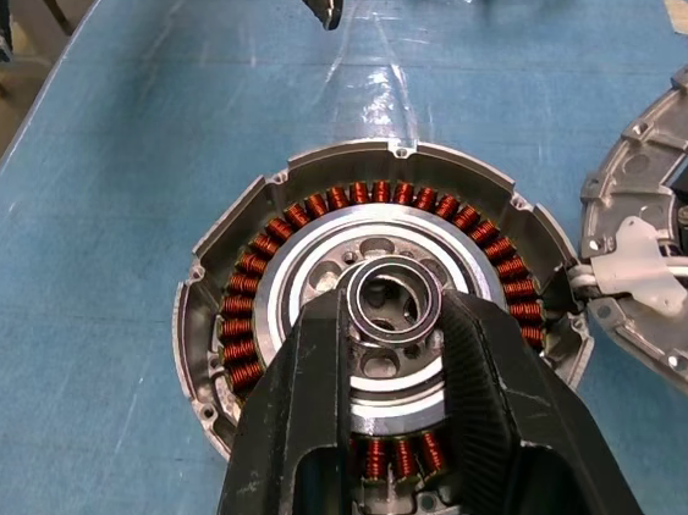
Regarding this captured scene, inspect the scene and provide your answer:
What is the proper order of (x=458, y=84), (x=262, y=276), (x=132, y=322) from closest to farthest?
(x=262, y=276)
(x=132, y=322)
(x=458, y=84)

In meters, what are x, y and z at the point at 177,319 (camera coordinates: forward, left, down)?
(0.108, 0.037, 0.014)

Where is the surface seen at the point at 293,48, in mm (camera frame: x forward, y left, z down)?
(217, 22, -94)

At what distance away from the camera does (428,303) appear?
9.9cm

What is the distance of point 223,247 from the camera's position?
12.3cm

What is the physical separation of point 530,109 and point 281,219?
117 mm

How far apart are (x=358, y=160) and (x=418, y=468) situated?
0.079 meters

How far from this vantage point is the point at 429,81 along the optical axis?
199 millimetres

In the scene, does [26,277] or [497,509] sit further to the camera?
[26,277]

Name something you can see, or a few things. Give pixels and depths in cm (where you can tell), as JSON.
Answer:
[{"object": "motor housing", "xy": [376, 383], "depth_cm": 9.9}, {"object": "small metal ring", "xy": [394, 300]}]

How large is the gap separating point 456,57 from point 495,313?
157mm

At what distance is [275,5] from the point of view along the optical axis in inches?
9.21

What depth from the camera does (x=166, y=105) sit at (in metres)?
0.200

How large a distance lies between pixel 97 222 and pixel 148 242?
22mm

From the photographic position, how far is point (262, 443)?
61 mm

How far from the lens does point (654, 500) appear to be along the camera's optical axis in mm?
120

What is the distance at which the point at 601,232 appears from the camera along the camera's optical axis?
0.368 ft
